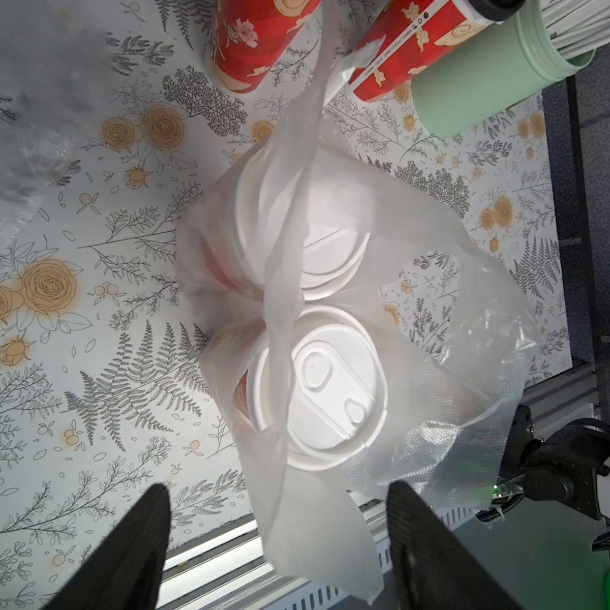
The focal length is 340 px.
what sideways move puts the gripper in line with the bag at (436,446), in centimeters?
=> 9.6 cm to the right
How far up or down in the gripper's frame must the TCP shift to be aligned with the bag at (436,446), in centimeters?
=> 7.3 cm down
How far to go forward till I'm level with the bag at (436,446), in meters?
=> Approximately 0.082 m
